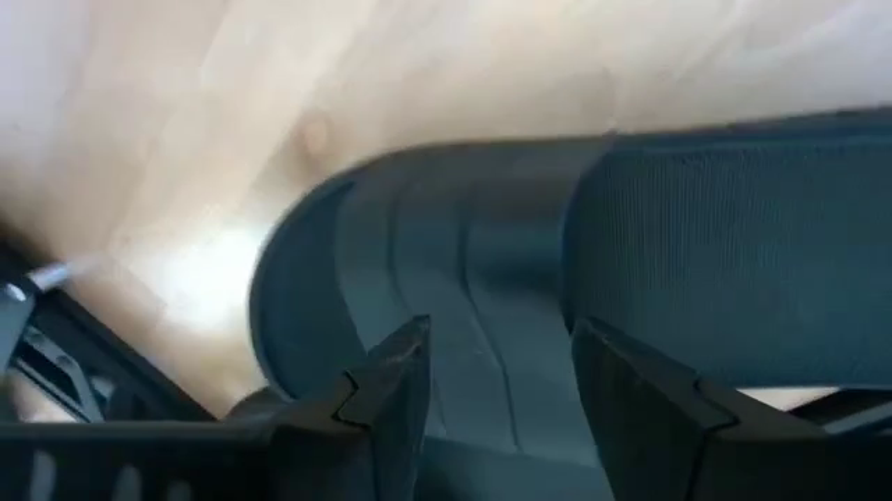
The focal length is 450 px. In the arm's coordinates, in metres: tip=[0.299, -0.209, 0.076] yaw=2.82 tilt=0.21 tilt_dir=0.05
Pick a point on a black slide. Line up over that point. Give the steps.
Black slide: at (474, 265)
Going straight down, the gripper lands at: (498, 302)
Error right in the image ≈ -0.007 m
Error up in the image ≈ 0.009 m
Image right, in the arm's axes = (cos(yaw), sin(yaw)) = (cos(2.82), sin(2.82)) = (-0.949, 0.316)
Image up, in the arm's axes = (-sin(yaw), cos(yaw)) = (-0.316, -0.949)
Move = error right × image right + error up × image up = -0.007 × (-0.949, 0.316) + 0.009 × (-0.316, -0.949) = (0.004, -0.011) m
Target = tip + move = (0.299, -0.209) + (0.004, -0.011) = (0.303, -0.220) m
Length of the move = √(0.004² + (-0.011)²) = 0.012 m
Lined up to begin with (within 0.02 m)? 0.012 < 0.02, so yes
